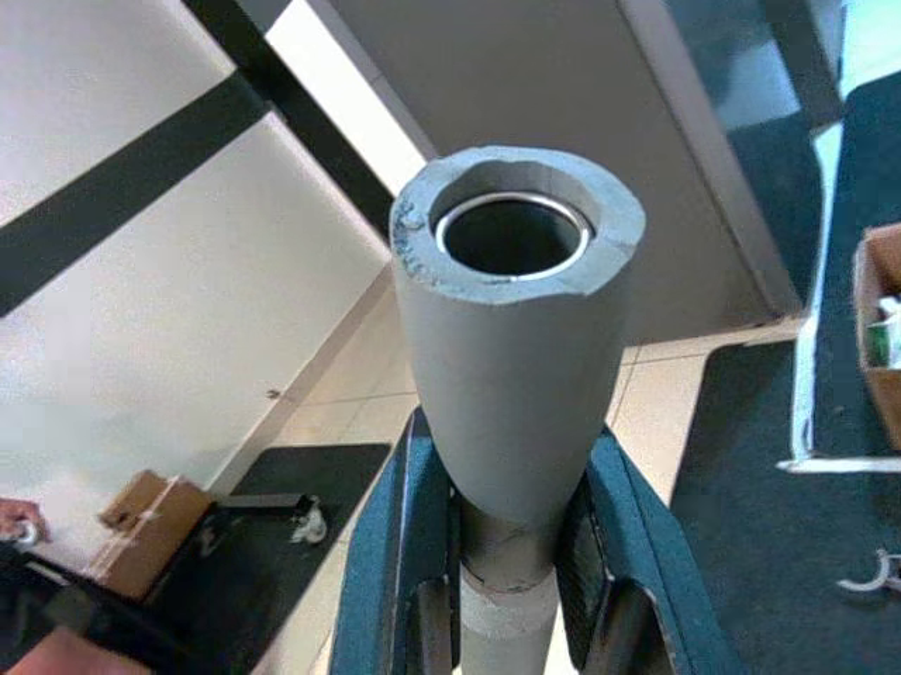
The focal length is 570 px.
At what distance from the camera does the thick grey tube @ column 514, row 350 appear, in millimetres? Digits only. 58
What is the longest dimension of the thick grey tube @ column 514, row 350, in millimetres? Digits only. 44
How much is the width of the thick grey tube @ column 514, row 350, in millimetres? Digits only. 24
